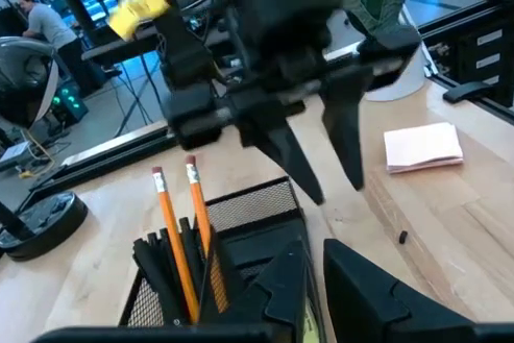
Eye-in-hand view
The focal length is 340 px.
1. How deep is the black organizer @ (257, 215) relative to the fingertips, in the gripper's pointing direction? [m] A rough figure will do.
approximately 0.25 metres
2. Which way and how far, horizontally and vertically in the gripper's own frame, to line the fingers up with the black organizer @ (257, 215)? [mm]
left 36 millimetres; down 98 millimetres
